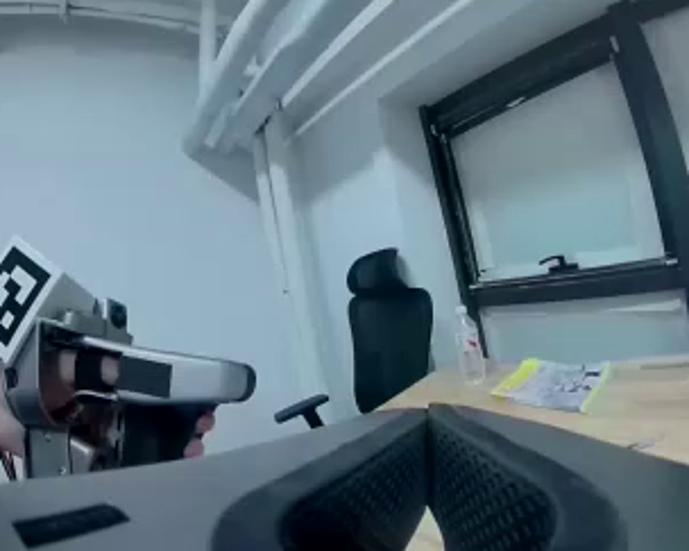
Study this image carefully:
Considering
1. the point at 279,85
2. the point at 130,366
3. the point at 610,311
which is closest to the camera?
the point at 130,366

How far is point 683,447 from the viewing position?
35.4 centimetres

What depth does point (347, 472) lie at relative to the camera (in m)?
0.078

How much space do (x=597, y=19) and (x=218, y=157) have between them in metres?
1.928

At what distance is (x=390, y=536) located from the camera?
0.294 ft

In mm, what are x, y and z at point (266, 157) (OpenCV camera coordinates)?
(-433, -616, 1786)

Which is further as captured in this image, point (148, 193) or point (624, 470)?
point (148, 193)

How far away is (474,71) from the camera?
1142 millimetres

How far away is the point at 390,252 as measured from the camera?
1323 millimetres

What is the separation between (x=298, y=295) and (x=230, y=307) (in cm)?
37.6

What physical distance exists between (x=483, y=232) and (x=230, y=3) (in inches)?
76.09

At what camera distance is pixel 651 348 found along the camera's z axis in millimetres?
893

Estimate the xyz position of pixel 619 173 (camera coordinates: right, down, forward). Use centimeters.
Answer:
(92.2, -33.9, 87.8)

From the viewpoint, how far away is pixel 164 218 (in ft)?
5.664

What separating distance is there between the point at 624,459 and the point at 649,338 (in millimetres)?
1308

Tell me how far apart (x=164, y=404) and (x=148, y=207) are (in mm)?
1778

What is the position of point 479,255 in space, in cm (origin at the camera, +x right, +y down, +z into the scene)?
(60.0, -8.6, 144.4)

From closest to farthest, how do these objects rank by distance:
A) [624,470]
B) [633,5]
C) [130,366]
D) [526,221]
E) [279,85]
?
[624,470] → [130,366] → [633,5] → [526,221] → [279,85]

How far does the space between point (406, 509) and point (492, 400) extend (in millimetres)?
816

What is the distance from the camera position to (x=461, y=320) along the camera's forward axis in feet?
3.028

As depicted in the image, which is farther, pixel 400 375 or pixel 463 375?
pixel 400 375

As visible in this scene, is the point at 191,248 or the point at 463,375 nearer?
the point at 463,375

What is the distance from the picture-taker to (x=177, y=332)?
1696 mm
